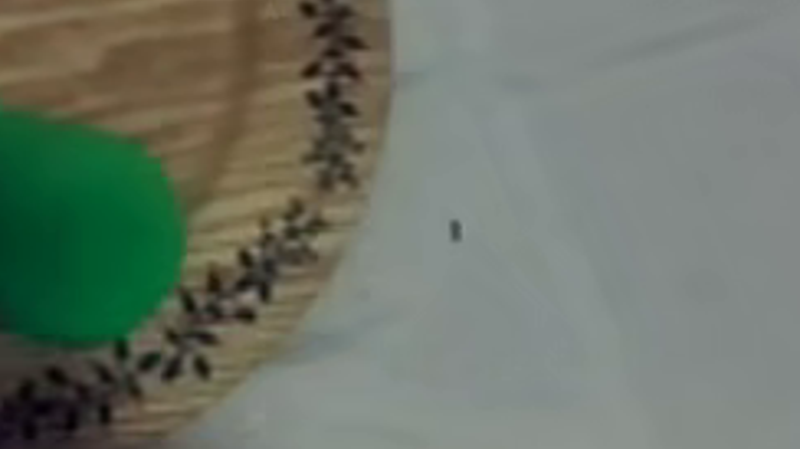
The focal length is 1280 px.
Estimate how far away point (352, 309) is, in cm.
43.0
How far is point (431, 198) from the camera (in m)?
0.450
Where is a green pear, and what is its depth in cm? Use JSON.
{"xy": [67, 198], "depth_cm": 33.4}
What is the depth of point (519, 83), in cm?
47.2
